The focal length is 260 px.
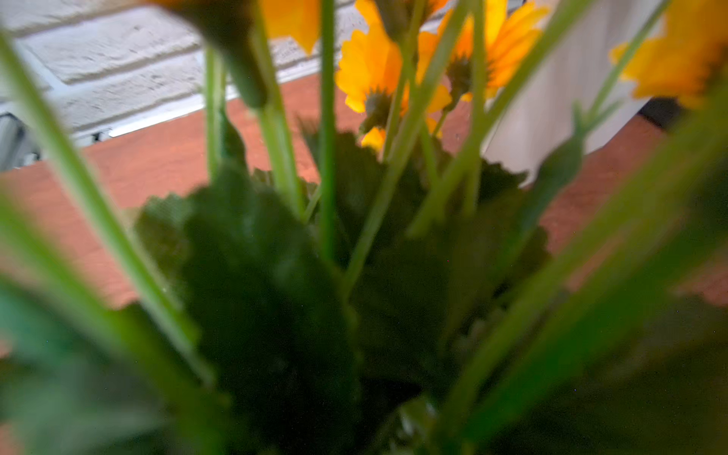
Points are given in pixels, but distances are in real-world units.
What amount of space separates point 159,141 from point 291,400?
0.259 meters

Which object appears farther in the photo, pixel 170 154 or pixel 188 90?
pixel 188 90

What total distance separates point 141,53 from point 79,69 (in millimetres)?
58

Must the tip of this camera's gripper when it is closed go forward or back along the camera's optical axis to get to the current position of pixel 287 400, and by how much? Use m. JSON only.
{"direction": "back", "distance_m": 0.035}

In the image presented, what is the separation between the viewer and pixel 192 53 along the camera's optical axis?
27.9 cm

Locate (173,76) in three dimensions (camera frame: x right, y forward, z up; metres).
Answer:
(-0.203, 0.288, 0.156)

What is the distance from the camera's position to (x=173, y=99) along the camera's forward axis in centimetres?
30.6

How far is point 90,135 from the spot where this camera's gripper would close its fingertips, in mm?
394

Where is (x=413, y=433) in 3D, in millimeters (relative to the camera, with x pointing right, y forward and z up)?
(15, 62, -48)

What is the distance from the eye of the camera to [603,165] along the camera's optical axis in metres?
0.183

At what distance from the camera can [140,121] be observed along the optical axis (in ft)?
1.000

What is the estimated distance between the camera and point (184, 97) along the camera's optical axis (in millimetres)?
309

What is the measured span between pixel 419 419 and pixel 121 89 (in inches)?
15.30

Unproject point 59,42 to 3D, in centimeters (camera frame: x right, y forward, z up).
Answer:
(-27.1, 23.4, 15.6)

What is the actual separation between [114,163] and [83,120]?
0.128m

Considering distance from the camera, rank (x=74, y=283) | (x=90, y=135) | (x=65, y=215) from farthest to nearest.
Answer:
(x=90, y=135) → (x=65, y=215) → (x=74, y=283)

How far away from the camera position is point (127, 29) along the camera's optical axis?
0.801 feet

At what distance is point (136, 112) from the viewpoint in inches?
11.76

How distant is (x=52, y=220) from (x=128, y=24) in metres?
0.182

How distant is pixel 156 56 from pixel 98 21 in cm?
4.5

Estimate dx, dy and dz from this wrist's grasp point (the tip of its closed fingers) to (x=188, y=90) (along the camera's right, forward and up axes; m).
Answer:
(-0.198, 0.210, 0.200)

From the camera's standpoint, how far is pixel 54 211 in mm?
197

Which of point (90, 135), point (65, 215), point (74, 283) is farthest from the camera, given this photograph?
point (90, 135)

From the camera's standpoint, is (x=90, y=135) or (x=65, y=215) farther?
(x=90, y=135)

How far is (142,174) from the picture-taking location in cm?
21.5
